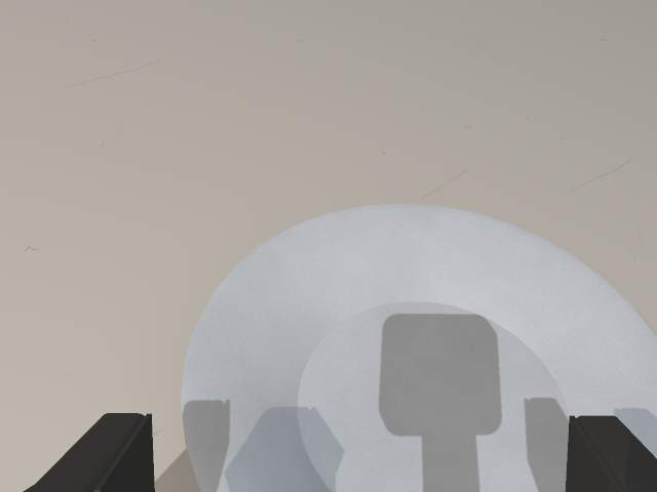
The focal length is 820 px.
Q1. Based on this photo, what's the distance between pixel (169, 295) and the plate @ (419, 361)?
A1. approx. 84 millimetres

Q2. Distance of pixel (86, 244) from the lens?
A2. approx. 283 millimetres

Q3. How long would a straight line from pixel (86, 244) to pixel (2, 380) be?
A3. approx. 57 millimetres

Q4. For my depth test, please say which of the plate @ (419, 361) and pixel (16, 486) is the farther object.
A4. the plate @ (419, 361)

